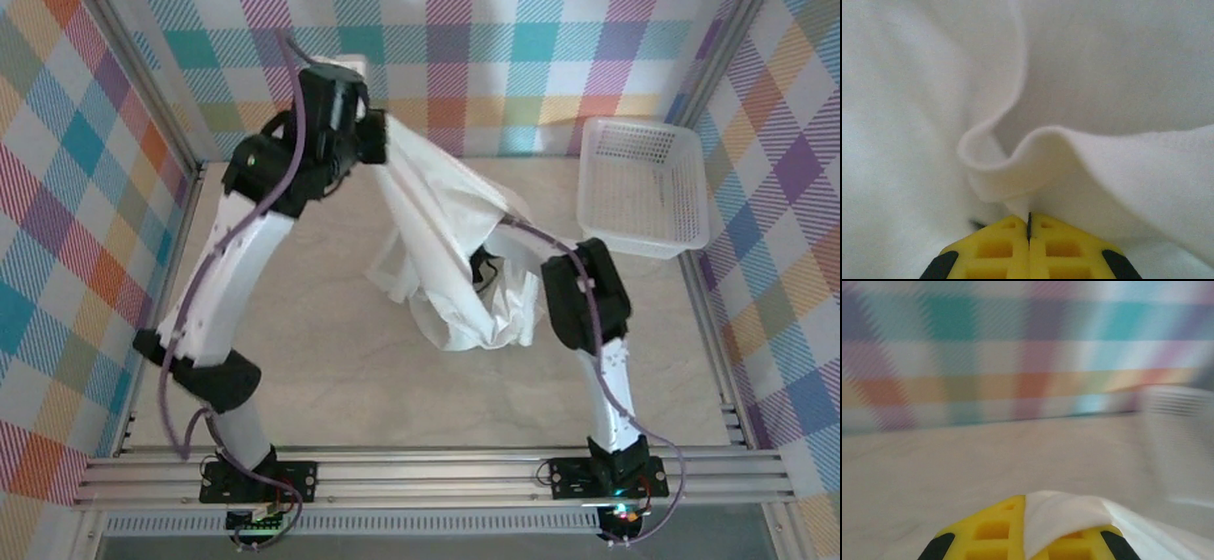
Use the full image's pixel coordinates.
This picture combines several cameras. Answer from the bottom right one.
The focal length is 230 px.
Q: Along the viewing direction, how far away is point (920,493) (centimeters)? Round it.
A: 51 cm
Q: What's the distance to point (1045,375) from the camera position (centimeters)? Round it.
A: 56 cm
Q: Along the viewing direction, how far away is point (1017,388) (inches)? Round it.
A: 23 in
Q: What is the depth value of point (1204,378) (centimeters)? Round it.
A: 68 cm
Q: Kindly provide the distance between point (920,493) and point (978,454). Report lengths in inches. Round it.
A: 6 in
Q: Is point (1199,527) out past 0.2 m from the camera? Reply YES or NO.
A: YES
